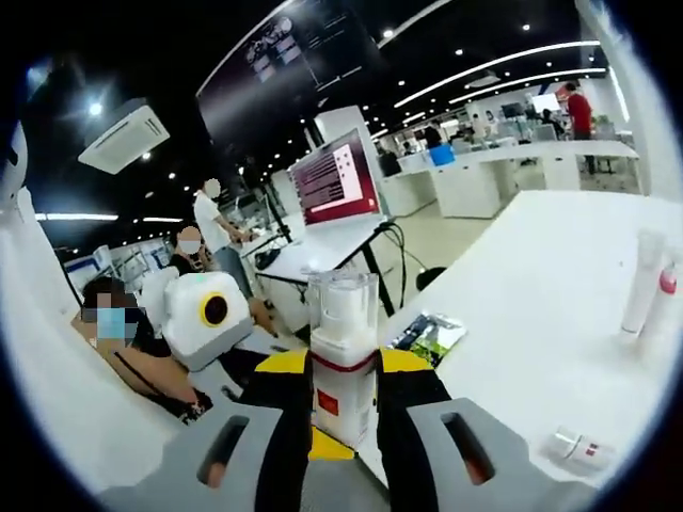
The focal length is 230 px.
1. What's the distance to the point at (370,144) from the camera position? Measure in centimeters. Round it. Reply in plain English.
It's about 431 cm away.
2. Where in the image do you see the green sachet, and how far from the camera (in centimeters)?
(427,335), 39 cm
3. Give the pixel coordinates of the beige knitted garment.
I can't spot any beige knitted garment.
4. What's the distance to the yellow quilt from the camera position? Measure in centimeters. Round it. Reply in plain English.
I'd need a view that shows the yellow quilt, and this one doesn't.
